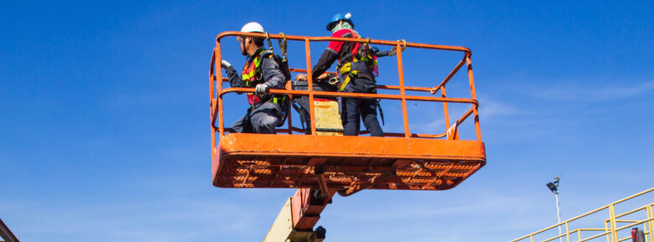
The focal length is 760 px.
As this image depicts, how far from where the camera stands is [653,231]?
41.7ft

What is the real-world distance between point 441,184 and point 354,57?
1.81 metres

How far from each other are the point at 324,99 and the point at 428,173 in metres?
1.45

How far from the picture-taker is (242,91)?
8006 millimetres

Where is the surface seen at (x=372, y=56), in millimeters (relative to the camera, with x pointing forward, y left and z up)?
(9049, -541, 765)

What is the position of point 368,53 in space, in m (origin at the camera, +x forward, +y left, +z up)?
(8.81, -0.48, 0.78)

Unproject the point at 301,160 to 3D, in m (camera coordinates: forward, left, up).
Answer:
(7.84, 0.26, -0.40)

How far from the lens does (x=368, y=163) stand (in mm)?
8073

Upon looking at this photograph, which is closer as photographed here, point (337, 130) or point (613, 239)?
point (337, 130)

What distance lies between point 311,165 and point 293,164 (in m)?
0.19

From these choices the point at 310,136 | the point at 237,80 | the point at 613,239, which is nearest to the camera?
the point at 310,136

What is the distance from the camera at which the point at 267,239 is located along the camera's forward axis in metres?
10.6

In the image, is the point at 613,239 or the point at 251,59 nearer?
the point at 251,59

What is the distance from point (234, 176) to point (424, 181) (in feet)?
7.23

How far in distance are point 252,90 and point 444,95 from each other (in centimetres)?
311

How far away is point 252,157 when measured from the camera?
759 centimetres

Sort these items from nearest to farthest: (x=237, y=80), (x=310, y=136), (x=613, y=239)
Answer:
(x=310, y=136), (x=237, y=80), (x=613, y=239)

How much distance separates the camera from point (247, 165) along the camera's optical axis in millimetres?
7861

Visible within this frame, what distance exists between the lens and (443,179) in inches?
346

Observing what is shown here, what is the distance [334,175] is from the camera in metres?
8.30

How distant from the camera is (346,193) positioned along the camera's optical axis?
8.96 meters

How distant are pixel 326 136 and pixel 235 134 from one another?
93 centimetres
